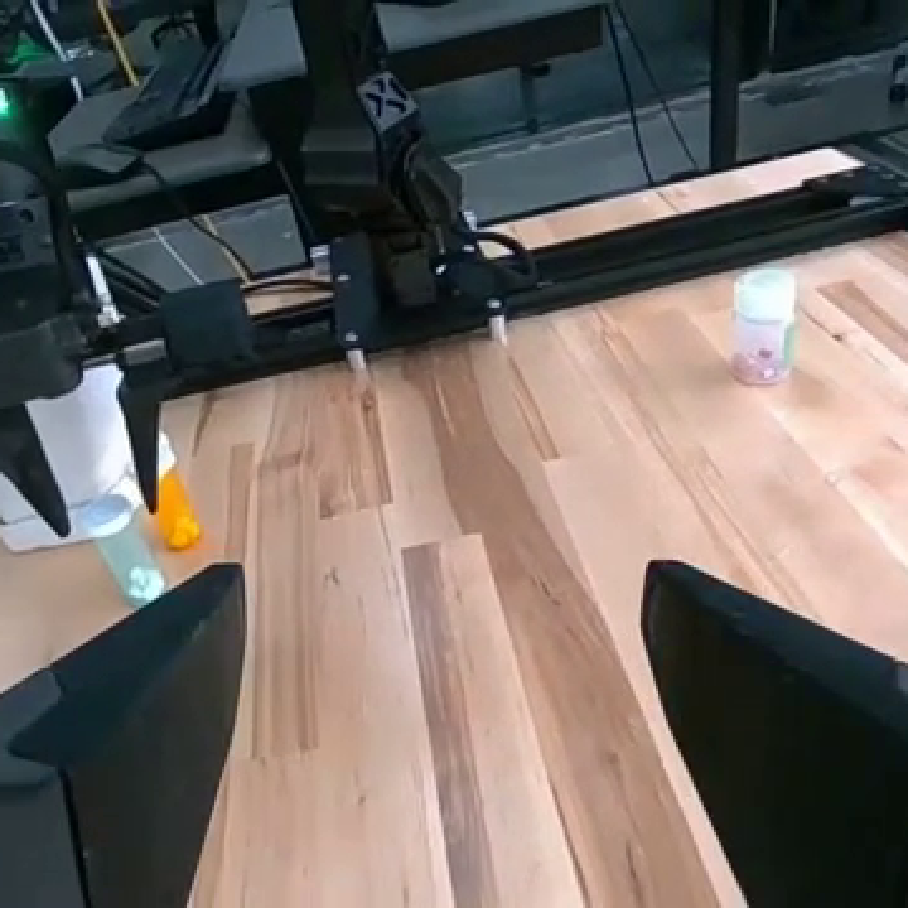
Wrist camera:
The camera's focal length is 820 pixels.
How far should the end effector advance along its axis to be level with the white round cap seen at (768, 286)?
36.3 cm.
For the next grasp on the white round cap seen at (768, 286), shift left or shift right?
Right.
